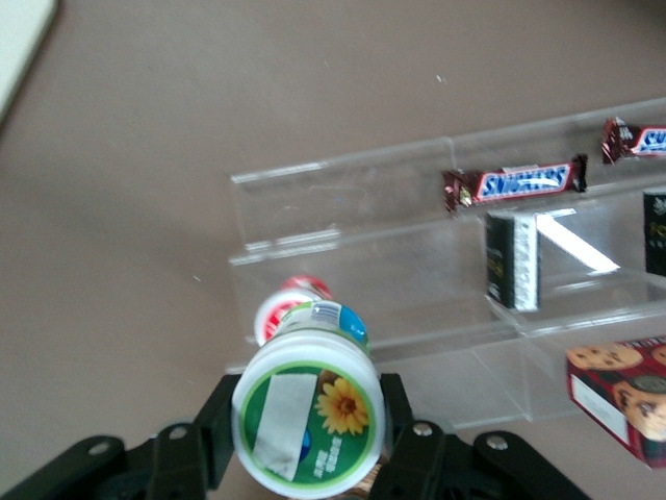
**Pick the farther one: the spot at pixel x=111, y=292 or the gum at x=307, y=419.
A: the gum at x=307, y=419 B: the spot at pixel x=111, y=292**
B

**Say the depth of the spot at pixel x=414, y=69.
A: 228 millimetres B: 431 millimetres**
B

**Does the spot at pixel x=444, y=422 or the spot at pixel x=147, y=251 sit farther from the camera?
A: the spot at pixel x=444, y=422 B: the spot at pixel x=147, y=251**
B

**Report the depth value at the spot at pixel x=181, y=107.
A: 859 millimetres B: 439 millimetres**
B

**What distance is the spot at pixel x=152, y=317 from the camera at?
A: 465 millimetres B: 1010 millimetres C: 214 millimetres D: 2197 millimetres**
A

